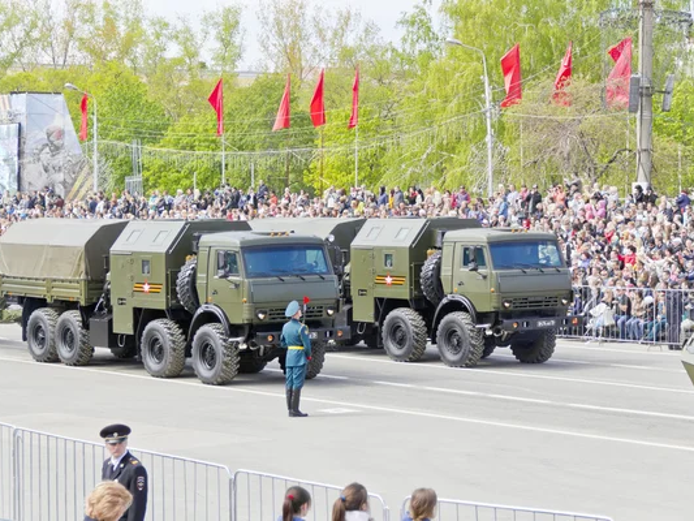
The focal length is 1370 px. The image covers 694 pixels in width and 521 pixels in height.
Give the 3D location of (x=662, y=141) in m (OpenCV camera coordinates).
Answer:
(13.59, -5.14, 59.10)

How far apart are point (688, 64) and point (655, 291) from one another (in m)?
29.6

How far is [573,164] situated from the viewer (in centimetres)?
5502

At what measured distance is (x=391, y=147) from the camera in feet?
224

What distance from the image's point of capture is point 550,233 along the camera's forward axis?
24942mm

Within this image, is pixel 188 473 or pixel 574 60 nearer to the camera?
pixel 188 473

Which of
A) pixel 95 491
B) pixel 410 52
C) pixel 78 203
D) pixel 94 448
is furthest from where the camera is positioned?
pixel 410 52

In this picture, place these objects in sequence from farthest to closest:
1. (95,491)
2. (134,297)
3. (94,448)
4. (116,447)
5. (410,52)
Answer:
(410,52) > (134,297) > (94,448) > (116,447) > (95,491)

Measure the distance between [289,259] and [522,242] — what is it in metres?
4.60

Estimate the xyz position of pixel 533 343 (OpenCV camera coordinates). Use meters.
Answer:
(3.42, 1.52, 25.19)

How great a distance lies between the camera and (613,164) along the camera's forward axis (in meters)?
55.3

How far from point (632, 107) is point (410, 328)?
38.3 ft

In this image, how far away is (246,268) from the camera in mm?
21804

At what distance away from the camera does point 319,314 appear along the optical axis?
71.8 ft

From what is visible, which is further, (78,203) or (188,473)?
(78,203)

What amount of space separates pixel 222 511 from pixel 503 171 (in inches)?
1849

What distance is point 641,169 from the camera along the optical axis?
113 ft

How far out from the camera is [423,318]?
1028 inches

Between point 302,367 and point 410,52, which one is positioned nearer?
point 302,367

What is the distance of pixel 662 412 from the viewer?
61.7ft

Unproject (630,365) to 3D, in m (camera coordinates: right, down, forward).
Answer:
(5.15, 1.90, 24.84)

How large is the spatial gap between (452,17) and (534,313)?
37474mm

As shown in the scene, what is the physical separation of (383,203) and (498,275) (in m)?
16.7
